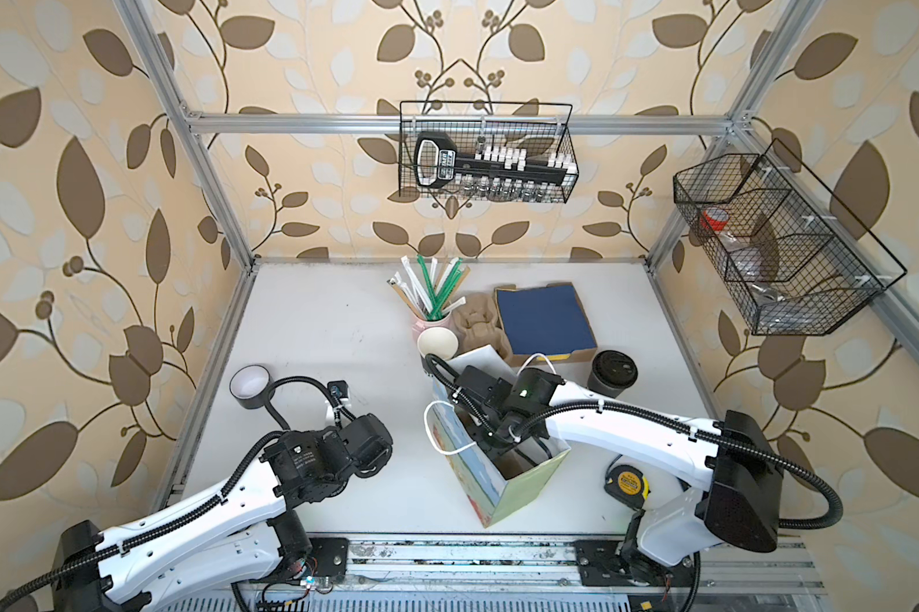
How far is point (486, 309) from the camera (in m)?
1.056
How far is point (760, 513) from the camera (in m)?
0.417
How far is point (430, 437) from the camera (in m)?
0.582
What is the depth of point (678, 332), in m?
1.129
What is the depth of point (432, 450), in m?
0.585
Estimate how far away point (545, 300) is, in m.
1.085
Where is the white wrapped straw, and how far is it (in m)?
(420, 291), 0.985 m
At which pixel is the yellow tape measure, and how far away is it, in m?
(626, 483), 0.811 m
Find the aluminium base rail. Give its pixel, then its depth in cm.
(493, 592), 72.7 cm
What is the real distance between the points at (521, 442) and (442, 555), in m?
0.356
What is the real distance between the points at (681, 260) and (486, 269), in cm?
52.0
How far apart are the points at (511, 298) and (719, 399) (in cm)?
53.7
